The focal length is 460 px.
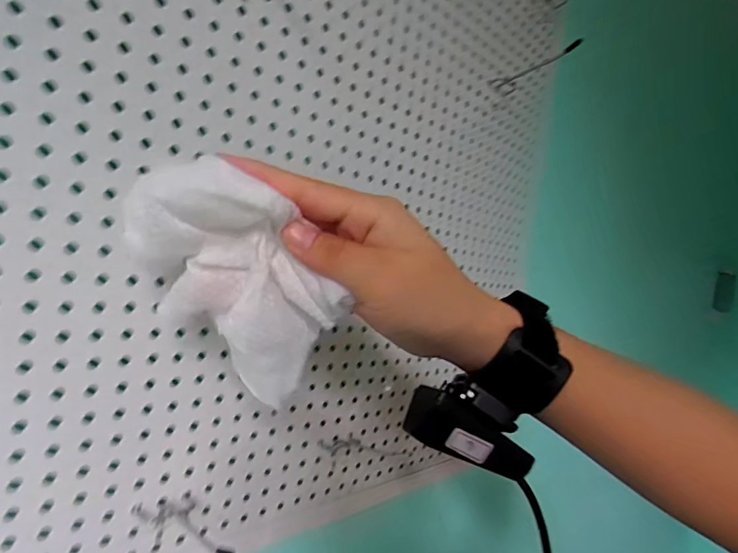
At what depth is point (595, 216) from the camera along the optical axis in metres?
0.668

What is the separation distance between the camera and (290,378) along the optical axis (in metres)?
0.247

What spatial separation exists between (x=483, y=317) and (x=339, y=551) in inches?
22.65

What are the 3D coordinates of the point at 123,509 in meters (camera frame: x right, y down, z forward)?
(-0.151, 0.144, 0.284)

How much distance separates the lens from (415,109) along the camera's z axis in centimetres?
40.5

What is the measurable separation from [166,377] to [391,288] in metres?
0.173

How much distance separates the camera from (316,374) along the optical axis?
0.375 meters

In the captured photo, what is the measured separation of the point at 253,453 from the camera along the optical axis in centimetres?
34.5

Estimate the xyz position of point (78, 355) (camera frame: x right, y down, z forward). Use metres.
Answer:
(-0.161, 0.044, 0.255)

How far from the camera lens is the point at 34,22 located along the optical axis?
22.5 centimetres

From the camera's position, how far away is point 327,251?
0.705 feet

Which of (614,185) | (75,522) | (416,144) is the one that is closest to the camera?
(75,522)

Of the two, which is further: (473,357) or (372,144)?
(473,357)

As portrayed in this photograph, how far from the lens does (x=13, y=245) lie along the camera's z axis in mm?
229

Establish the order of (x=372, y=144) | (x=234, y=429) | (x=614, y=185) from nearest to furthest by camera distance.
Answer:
1. (x=372, y=144)
2. (x=234, y=429)
3. (x=614, y=185)

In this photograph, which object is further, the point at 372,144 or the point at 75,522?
the point at 75,522

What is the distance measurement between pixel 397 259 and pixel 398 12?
0.269m

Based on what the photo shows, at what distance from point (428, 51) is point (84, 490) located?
1.361 feet

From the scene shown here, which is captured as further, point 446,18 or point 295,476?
point 446,18

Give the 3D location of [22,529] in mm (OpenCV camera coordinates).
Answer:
(-187, 137, 248)

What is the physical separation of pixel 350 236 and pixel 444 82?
0.275 meters

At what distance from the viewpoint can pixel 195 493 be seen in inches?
12.42

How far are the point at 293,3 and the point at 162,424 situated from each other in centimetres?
29.2
